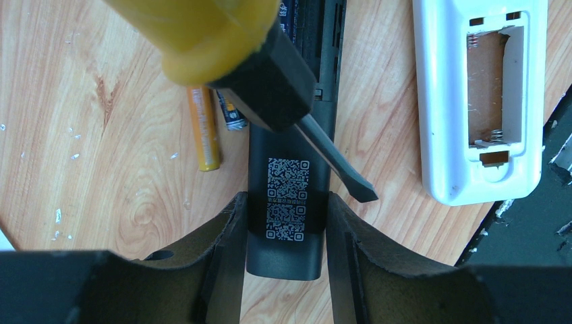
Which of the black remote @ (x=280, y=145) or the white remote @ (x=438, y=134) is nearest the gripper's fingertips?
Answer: The black remote
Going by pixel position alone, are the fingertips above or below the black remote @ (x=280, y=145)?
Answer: Below
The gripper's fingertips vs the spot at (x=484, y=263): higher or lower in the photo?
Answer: Higher
